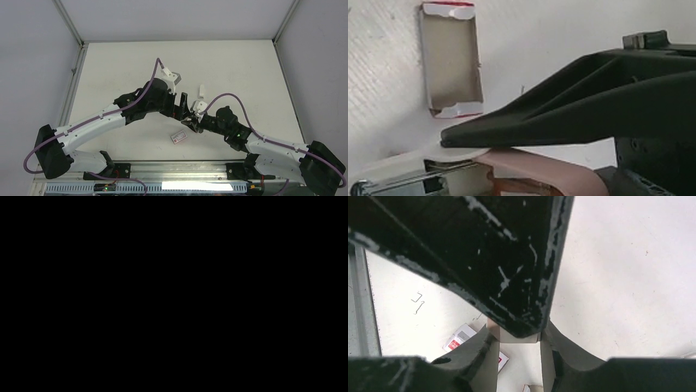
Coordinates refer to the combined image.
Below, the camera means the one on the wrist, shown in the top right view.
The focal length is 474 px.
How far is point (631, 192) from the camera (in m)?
0.127
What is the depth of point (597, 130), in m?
0.159
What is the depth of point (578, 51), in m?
0.370
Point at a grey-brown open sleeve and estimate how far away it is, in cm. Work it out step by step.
Location: (452, 58)
Edges: (422, 61), (478, 55)
Size in pixels = √((478 - 422)² + (61 - 55)²) = 56 px
Real size ≈ 4.0 cm
Distance from the camera = focal length · real size / size in pixels = 474 · 4.0 / 56 = 33.9 cm
